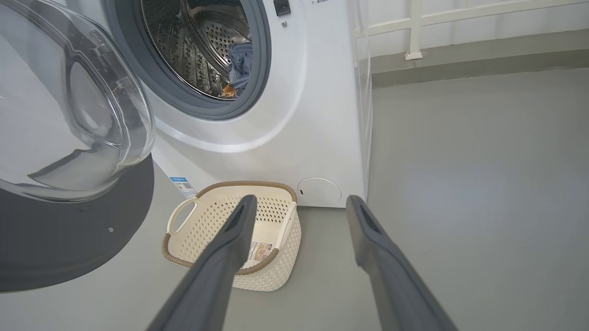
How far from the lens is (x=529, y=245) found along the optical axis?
0.385 metres

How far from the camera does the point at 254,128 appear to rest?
466 millimetres

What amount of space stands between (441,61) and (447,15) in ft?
0.548

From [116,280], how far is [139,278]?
0.253 feet

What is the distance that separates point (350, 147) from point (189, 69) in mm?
502

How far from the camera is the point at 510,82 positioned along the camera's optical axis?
81.5cm

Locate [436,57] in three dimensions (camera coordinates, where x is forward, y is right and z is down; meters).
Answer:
(0.962, 0.622, -0.469)

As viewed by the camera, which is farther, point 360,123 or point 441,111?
point 441,111

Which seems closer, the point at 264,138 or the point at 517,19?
the point at 264,138

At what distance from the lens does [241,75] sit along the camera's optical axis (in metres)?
0.547

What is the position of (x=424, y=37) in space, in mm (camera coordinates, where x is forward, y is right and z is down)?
(981, 582, -569)

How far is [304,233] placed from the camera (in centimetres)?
53.7

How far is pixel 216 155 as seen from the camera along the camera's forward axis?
532mm

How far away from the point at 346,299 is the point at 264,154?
31.8 centimetres

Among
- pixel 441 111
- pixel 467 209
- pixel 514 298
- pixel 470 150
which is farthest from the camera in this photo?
pixel 441 111

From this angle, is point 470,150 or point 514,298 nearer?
point 514,298

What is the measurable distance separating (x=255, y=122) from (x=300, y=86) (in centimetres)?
13.1

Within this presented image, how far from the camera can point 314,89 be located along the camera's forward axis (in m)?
0.357

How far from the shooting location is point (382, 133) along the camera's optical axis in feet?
2.523

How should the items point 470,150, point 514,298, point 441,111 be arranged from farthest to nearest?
point 441,111
point 470,150
point 514,298

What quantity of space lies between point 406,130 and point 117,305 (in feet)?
3.096

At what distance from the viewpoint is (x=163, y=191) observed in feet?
2.839

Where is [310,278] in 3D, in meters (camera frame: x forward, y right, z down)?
(0.450, 0.036, 0.226)
